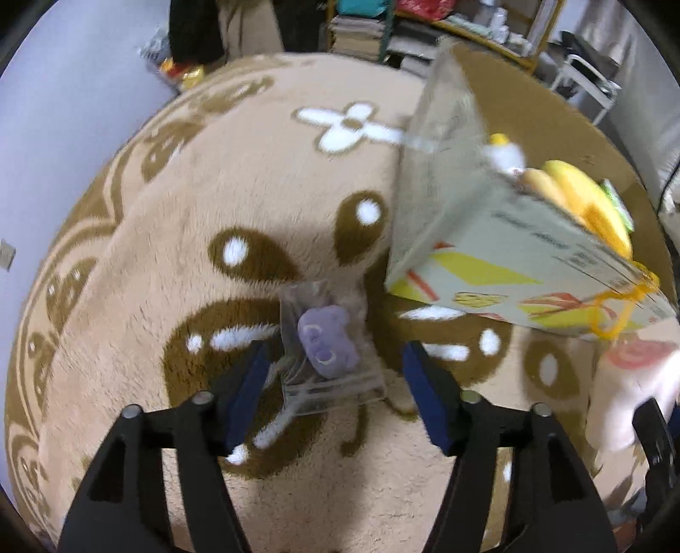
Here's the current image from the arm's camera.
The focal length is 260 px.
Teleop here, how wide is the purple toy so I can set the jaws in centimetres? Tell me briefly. The width of the purple toy is 2.6 centimeters.
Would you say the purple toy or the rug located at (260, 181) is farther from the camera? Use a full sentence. Of the purple toy and the rug, the camera is farther from the rug.
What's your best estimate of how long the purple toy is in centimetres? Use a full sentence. The object referred to as the purple toy is roughly 4.2 centimeters long.
